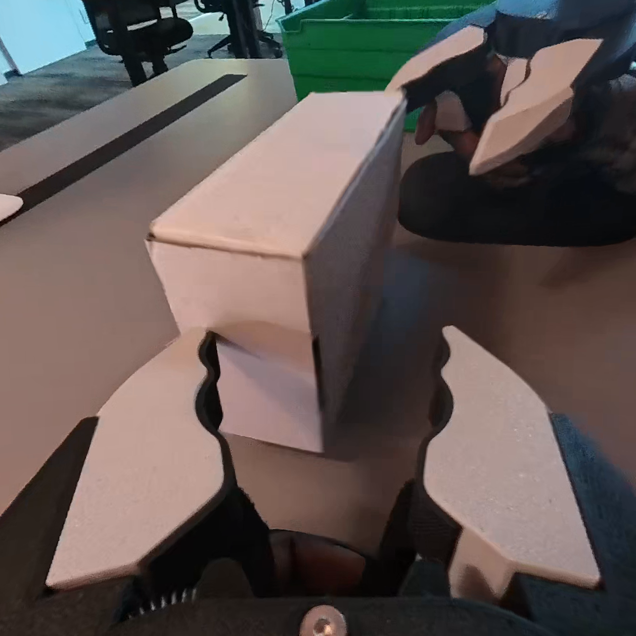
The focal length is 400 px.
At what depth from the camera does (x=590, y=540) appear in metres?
0.06

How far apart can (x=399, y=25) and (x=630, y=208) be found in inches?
10.61

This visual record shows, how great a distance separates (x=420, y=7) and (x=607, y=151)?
1.329 ft

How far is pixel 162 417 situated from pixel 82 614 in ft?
0.13

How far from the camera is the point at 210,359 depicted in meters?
0.12

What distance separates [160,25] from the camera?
2.70 metres

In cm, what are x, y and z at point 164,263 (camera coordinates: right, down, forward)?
(-4.8, -1.6, 12.8)

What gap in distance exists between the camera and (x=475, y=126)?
0.914 ft

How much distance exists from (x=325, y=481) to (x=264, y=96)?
61.4 cm

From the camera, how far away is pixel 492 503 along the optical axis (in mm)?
66

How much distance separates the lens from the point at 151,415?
0.09 m

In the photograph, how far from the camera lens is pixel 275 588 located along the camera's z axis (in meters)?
0.15

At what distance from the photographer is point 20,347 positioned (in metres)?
0.28

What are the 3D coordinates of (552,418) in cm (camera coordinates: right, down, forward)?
(5.1, 2.3, 8.4)

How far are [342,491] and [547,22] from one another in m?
0.27

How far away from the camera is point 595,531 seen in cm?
6.0

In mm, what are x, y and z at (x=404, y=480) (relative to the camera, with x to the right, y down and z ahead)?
(41, 78, 181)
